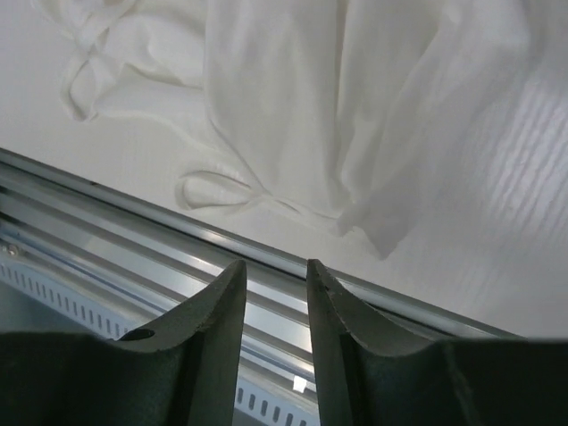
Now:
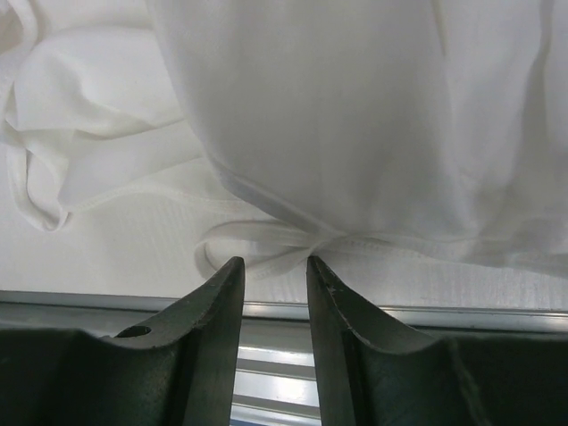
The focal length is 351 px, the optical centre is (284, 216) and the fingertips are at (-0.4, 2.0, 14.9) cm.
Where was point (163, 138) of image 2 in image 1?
[186, 94]
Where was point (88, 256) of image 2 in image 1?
[97, 150]
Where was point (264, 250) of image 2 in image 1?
[226, 197]
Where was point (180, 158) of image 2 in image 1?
[191, 111]
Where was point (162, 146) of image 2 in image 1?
[184, 98]
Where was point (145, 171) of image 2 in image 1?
[166, 109]
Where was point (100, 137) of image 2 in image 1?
[144, 74]
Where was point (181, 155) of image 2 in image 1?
[193, 110]
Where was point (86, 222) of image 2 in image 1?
[105, 125]
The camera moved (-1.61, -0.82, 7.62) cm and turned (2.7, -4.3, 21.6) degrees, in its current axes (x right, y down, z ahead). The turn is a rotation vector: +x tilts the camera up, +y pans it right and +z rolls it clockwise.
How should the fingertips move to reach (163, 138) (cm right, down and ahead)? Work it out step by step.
Match in image 1: (186, 94)
Lens distortion: small
Corrected for the turn = (186, 94) rotated by (-2.7, 4.3, -21.6) degrees = (181, 152)
Disparity in x = 181 − 163 = 18 px
Pixels from centre = 181 − 284 = -103 px
Depth = (focal length × move right − pixels from centre × move ahead) ÷ disparity = (351 × (-1.61) − (-103) × 7.62) ÷ 18 = (-565.11 − (-784.86)) ÷ 18 = 219.75 ÷ 18 = 12.2 cm
Right of the camera = (x − centre x) × depth ÷ focal length = (163 − 284) × 12.2 ÷ 351 = -4.2 cm
Down from the camera = (y − centre y) × depth ÷ focal length = (138 − 216) × 12.2 ÷ 351 = -2.7 cm
From the fingertips = (right, down, depth) − fingertips = (-4.2, -2.7, 12.2) − (-0.4, 2.0, 14.9) = (-3.8, -4.7, -2.7) cm
Between the fingers? no
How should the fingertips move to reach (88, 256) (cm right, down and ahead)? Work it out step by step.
Match in image 1: (97, 150)
Lens distortion: small
Corrected for the turn = (97, 150) rotated by (-2.7, 4.3, -21.6) degrees = (122, 234)
Disparity in x = 122 − 88 = 34 px
Pixels from centre = 122 − 284 = -162 px
Depth = (focal length × move right − pixels from centre × move ahead) ÷ disparity = (351 × (-1.61) − (-162) × 7.62) ÷ 34 = (-565.11 − (-1234.44)) ÷ 34 = 669.33 ÷ 34 = 19.7 cm
Right of the camera ≈ -11.2 cm
Down from the camera ≈ 2.3 cm
From the fingertips = (right, down, depth) − fingertips = (-11.2, 2.3, 19.7) − (-0.4, 2.0, 14.9) = (-10.8, 0.3, 4.8) cm
Between the fingers? no
